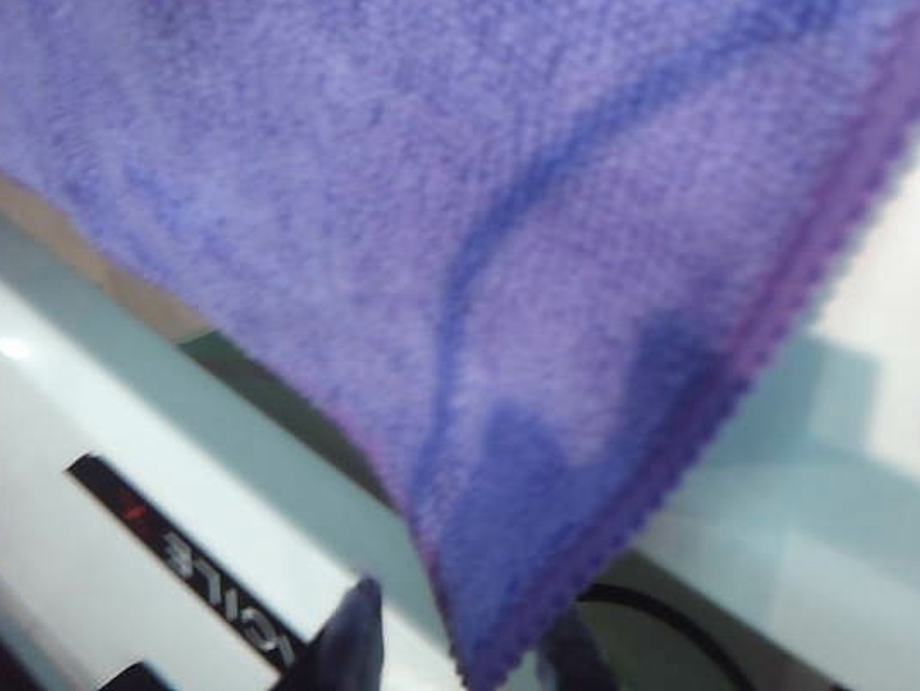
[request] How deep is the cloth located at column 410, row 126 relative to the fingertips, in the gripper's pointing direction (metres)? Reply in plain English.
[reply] Looking down the gripper's axis, the fingertips are behind the cloth located at column 410, row 126 by 0.029 metres.
